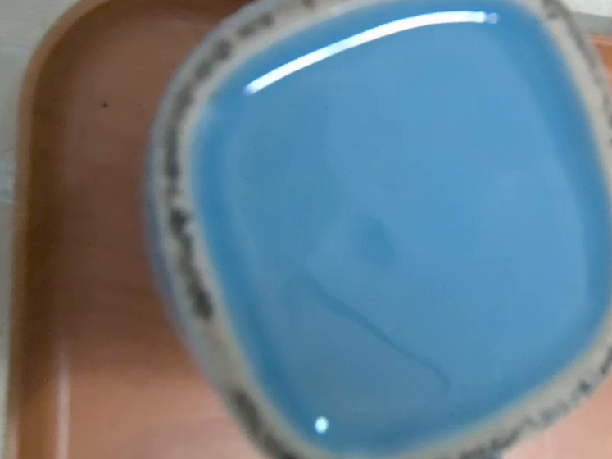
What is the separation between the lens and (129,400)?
0.162m

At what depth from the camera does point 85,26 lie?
0.484ft

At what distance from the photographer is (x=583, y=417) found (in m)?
0.168

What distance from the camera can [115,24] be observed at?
0.152 metres

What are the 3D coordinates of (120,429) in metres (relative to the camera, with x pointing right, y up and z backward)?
(-0.047, -0.050, -0.162)

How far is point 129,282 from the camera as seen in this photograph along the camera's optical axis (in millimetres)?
160

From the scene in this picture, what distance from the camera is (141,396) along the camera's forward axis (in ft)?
0.531

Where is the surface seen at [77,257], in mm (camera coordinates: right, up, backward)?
(-57, -6, -158)

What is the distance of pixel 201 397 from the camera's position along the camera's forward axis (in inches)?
6.40

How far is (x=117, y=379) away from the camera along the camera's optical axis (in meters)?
0.161

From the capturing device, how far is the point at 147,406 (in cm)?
16.2

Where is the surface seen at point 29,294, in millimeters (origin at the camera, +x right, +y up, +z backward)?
(-64, -14, -151)
